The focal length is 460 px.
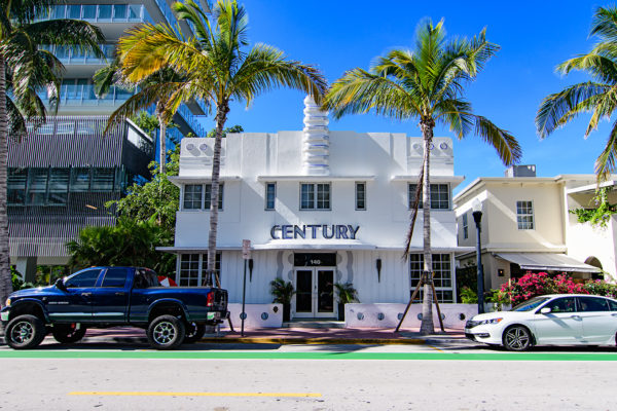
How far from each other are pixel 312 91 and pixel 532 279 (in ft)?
33.0

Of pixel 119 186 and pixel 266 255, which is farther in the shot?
pixel 119 186

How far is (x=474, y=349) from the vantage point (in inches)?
466

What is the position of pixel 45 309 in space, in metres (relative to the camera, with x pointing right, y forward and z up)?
(-6.37, 11.25, -2.53)

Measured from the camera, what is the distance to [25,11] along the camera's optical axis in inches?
577

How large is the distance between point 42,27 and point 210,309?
10.7 m

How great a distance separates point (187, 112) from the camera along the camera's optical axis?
4112cm

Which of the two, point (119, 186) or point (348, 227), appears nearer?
point (348, 227)

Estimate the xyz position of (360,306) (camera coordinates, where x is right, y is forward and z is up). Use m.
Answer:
(1.82, 16.30, -3.56)

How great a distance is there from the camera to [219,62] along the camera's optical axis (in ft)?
45.6

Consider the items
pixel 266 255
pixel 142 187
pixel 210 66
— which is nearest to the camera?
pixel 210 66

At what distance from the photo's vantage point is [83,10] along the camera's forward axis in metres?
35.8

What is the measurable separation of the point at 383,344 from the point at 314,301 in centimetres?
502

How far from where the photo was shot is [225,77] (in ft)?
46.0

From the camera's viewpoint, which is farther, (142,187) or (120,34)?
(120,34)

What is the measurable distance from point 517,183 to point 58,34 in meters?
18.9

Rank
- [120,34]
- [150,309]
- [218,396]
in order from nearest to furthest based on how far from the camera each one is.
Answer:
[218,396] → [150,309] → [120,34]

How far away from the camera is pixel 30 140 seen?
83.0 feet

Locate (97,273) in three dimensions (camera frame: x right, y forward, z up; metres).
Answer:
(-5.27, 11.58, -1.71)

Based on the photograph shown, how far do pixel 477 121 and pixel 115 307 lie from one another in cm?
1193

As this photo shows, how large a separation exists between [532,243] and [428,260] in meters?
9.00

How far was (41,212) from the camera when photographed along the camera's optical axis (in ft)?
80.4

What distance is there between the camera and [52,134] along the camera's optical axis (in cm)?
2534
